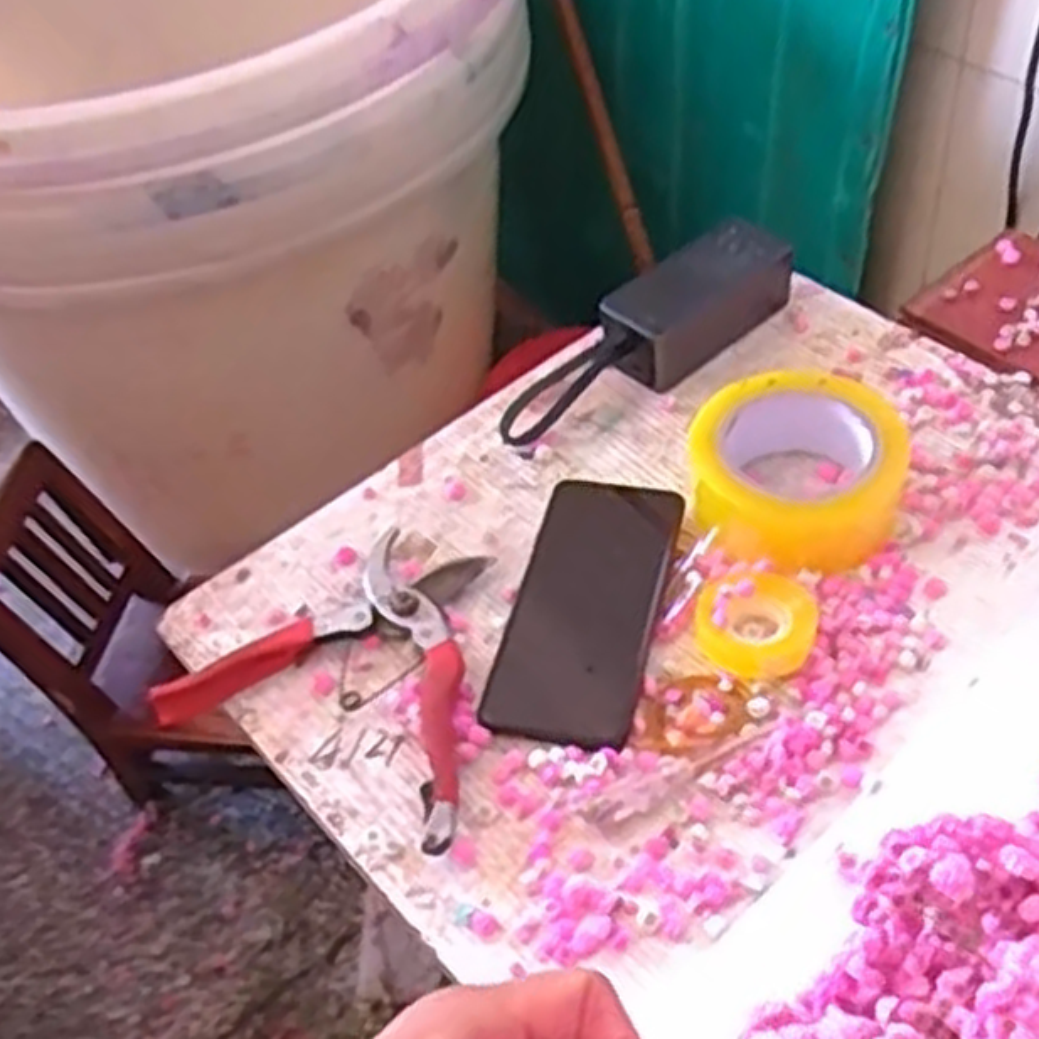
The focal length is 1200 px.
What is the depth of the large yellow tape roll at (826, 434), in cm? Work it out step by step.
Opposite edges: (687, 466), (910, 466)
Physical size parallel to the image plane ≈ 12.2 cm
Size in the image = 910 - 687 = 223 px
Distance = focal length · physical size / size in the image = 1200 · 12.2 / 223 = 65.7 cm
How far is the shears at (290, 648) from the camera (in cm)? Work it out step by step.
Opposite edges: (150, 690), (454, 839)
Physical size parallel to the image plane ≈ 17.4 cm
Size in the image = √((454 - 150)² + (839 - 690)²) = 339 px
Distance = focal length · physical size / size in the image = 1200 · 17.4 / 339 = 61.6 cm
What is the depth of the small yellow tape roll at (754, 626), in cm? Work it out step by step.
Opposite edges: (691, 626), (819, 626)
Physical size parallel to the image plane ≈ 6.4 cm
Size in the image = 819 - 691 = 128 px
Distance = focal length · physical size / size in the image = 1200 · 6.4 / 128 = 60.0 cm
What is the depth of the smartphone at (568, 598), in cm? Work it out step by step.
Opposite edges: (610, 482), (545, 743)
Physical size parallel to the image plane ≈ 14.2 cm
Size in the image = √((610 - 545)² + (743 - 482)²) = 269 px
Distance = focal length · physical size / size in the image = 1200 · 14.2 / 269 = 63.3 cm
